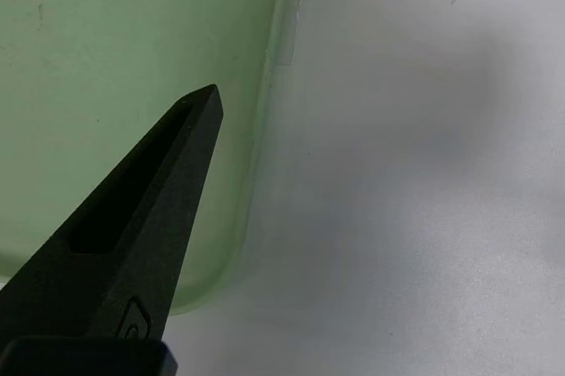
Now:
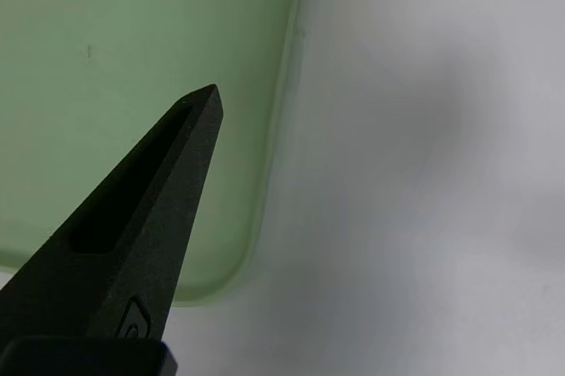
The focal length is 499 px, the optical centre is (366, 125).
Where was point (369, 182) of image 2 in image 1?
[374, 173]
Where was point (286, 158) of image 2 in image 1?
[277, 144]
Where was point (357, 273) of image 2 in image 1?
[359, 277]
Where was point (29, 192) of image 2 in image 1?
out of view
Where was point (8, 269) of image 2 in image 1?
out of view
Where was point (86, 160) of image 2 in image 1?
[43, 141]
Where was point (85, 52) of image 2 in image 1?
[36, 12]
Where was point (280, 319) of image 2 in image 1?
[271, 326]
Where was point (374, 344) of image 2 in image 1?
[377, 354]
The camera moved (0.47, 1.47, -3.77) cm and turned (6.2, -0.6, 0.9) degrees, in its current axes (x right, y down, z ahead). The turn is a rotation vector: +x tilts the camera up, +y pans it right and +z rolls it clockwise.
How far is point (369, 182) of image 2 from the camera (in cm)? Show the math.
Match in image 1: (374, 173)
Lens distortion: small
Without the rotation = (374, 173) rotated by (-6.2, 0.6, -0.9) degrees = (381, 228)
Shift in y = 228 - 182 = 46 px
Pixels from centre = 228 - 125 = 103 px
Depth = (focal length · move down - pixels from centre · move ahead) / shift = (499 · 1.47 - 103 · (-3.77)) / 46 = (733.53 - (-388.31)) / 46 = 1121.84 / 46 = 24.4 cm
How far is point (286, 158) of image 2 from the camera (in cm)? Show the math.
Match in image 1: (277, 144)
Lens distortion: small
Without the rotation = (277, 144) rotated by (-6.2, 0.6, -0.9) degrees = (282, 200)
Shift in y = 200 - 158 = 42 px
Pixels from centre = 200 - 125 = 75 px
Depth = (focal length · move down - pixels from centre · move ahead) / shift = (499 · 1.47 - 75 · (-3.77)) / 42 = (733.53 - (-282.75)) / 42 = 1016.28 / 42 = 24.2 cm
